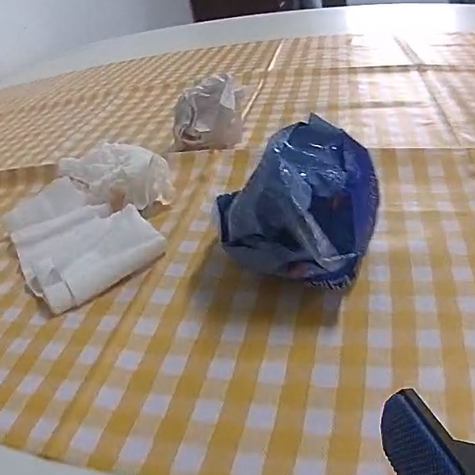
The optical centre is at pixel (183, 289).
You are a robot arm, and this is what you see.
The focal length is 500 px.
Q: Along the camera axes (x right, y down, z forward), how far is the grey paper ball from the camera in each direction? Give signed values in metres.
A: (0.024, -0.118, 0.387)
